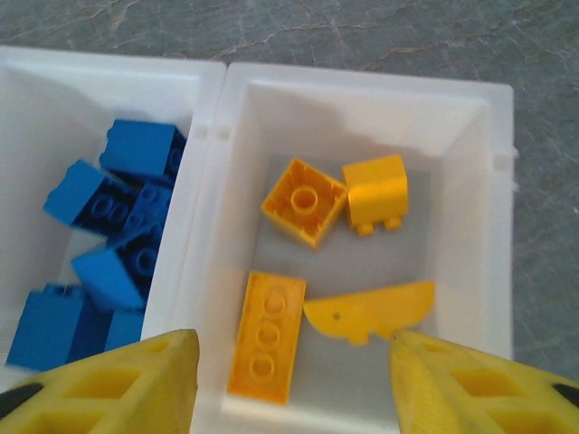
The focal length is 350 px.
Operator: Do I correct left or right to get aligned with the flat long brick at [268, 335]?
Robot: left
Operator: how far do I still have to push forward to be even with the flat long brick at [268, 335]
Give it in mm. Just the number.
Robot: 71
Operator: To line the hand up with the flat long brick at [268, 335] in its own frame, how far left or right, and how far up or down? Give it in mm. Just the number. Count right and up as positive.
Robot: (-14, -67)
